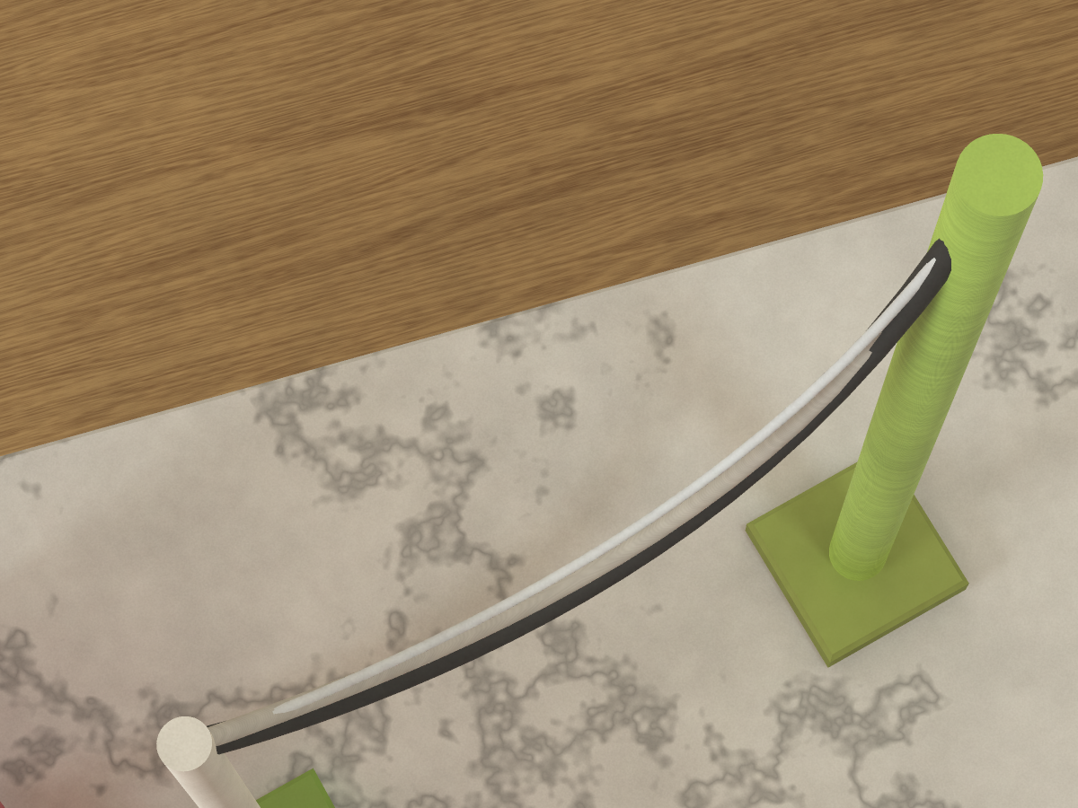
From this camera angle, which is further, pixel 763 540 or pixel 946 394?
pixel 763 540

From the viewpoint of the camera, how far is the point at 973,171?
796 millimetres

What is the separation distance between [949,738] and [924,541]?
75 millimetres

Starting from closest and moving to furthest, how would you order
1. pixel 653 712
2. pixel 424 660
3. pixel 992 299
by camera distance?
pixel 992 299 < pixel 424 660 < pixel 653 712

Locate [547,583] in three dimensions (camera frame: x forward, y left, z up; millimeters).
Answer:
(947, -3, -54)

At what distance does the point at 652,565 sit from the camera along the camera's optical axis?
3.996 feet

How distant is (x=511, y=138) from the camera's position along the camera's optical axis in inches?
83.46

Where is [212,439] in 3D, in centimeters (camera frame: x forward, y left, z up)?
(123.4, 12.7, -1.4)

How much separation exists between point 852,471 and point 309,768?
0.236m

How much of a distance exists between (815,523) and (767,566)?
0.025m

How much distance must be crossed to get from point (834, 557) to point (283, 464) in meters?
0.217

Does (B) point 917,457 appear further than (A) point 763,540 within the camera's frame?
No

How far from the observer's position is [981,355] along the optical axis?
1239 millimetres

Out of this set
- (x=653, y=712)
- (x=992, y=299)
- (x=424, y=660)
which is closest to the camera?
(x=992, y=299)

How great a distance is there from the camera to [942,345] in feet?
2.957

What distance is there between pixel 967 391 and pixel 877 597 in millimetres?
95

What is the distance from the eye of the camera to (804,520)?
1206 mm

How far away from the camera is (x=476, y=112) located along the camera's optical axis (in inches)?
83.67

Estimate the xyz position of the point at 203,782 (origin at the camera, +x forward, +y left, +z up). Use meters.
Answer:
(0.906, 0.096, -0.108)

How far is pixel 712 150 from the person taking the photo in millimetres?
2116

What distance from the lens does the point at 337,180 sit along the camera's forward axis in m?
2.113

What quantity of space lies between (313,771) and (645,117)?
1007 mm

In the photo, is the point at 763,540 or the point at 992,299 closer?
the point at 992,299
